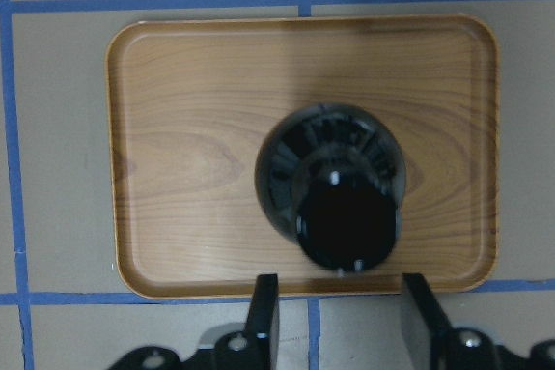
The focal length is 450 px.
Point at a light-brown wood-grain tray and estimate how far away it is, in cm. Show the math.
Position in the image: (200, 90)
Endpoints: (111, 160), (496, 152)
Size in pixels = sqrt((496 - 111)**2 + (160 - 152)**2) = 385 px
True size ~ 31.6 cm
Depth = focal length * true size / size in pixels = 450 * 31.6 / 385 = 36.9 cm
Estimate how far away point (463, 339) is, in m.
0.112
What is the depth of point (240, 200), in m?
0.369
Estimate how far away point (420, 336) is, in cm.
13.4
